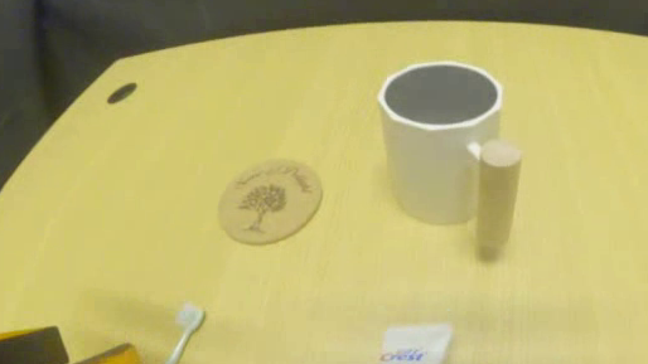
Checking the point at (353,168) against the point at (330,234), the farther from the camera turns out to be the point at (353,168).
From the lens, the point at (88,208) is about 40 cm away.
From the camera's viewpoint, the closer of the point at (632,223) and the point at (638,59) is the point at (632,223).
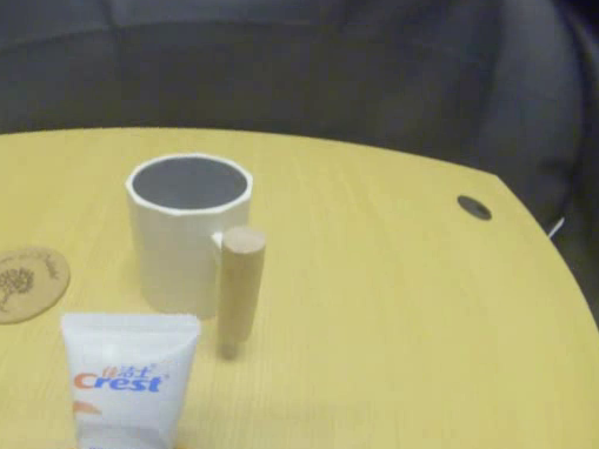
From the lens, the point at (99,303) is about 24 cm away.
From the camera's viewpoint, the closer of the point at (307,234) and the point at (240,73) is the point at (307,234).
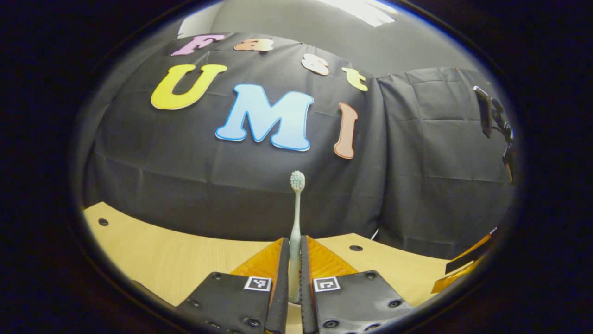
From the lens, the point at (202,235) is about 49 cm away.
From the camera's viewpoint, the closer of the point at (353,236) and the point at (193,120) is the point at (193,120).
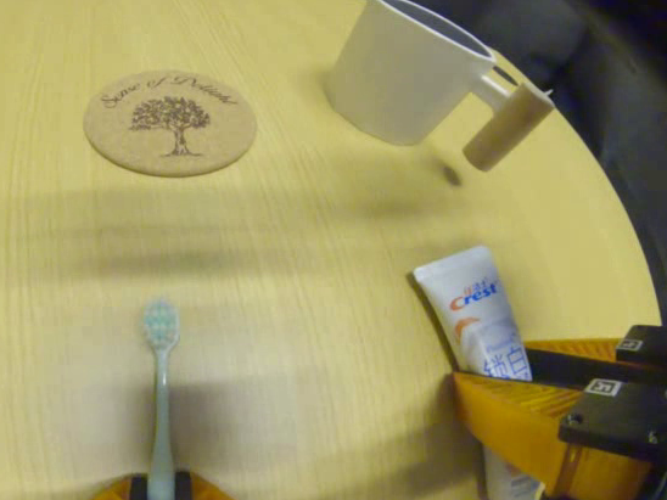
From the lens, the point at (352,153) is about 22 cm away.
